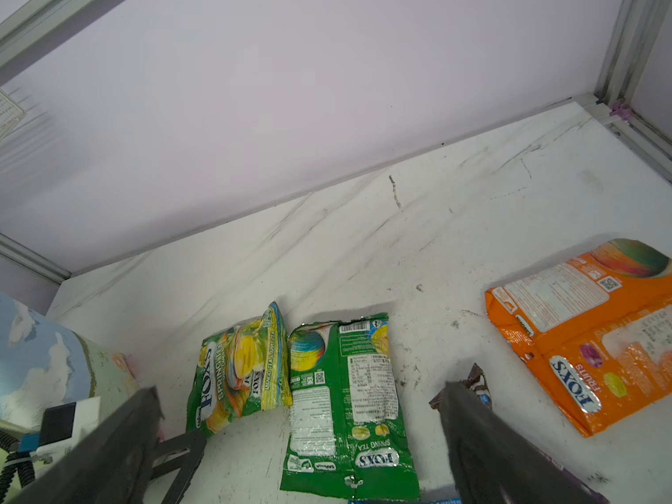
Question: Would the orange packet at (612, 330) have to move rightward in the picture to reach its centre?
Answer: no

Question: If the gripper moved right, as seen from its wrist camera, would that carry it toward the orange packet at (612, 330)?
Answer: yes

